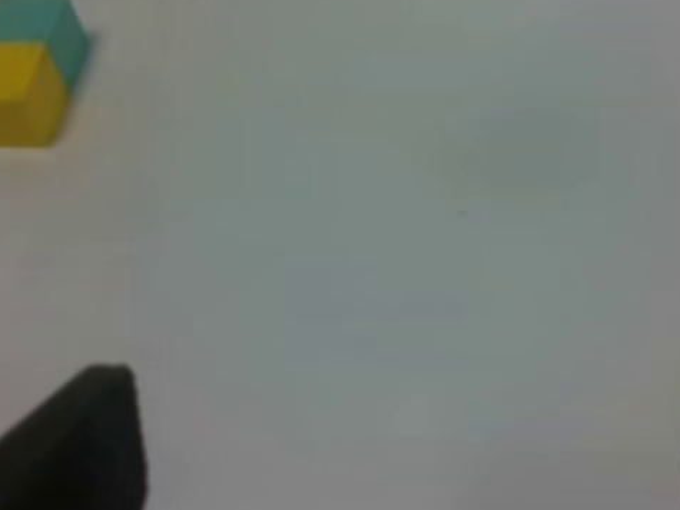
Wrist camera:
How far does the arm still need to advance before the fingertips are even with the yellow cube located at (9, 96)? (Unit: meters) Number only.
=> 0.31
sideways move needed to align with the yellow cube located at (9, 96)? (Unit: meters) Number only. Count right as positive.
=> -0.18
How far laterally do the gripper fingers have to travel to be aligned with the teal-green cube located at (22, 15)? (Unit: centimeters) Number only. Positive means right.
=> -19
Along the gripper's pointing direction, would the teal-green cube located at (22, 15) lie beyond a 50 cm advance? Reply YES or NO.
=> NO
